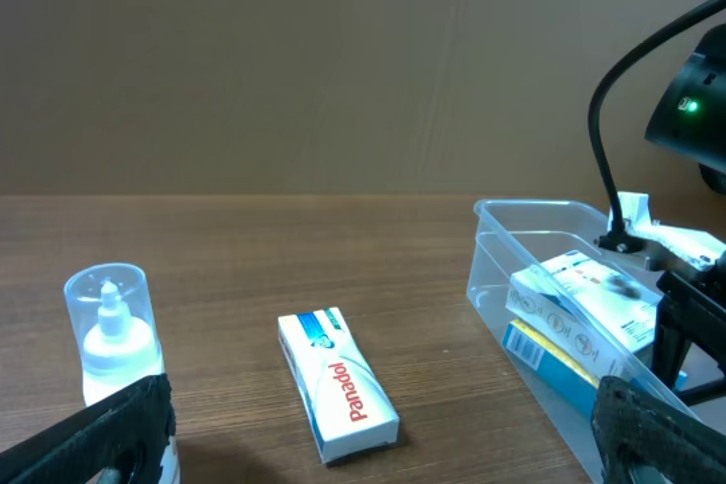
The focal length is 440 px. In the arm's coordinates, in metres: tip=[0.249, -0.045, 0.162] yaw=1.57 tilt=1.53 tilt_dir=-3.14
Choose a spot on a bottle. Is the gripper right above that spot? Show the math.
Bottle: at (108, 300)
Spot straight below the gripper: below the image
Error right in the image ≈ -0.114 m
Error up in the image ≈ 0.081 m
Image right, in the arm's axes = (cos(yaw), sin(yaw)) = (cos(1.57), sin(1.57)) = (0.001, 1.000)
Image up, in the arm's axes = (-sin(yaw), cos(yaw)) = (-1.000, 0.001)
Move = error right × image right + error up × image up = -0.114 × (0.001, 1.000) + 0.081 × (-1.000, 0.001) = (-0.081, -0.114) m
New position = tip + move = (0.249, -0.045) + (-0.081, -0.114) = (0.168, -0.159) m
Distance to move = √((-0.081)² + (-0.114)²) = 0.140 m
Lined up (within 0.02 m)? 0.140 ≥ 0.02, so no
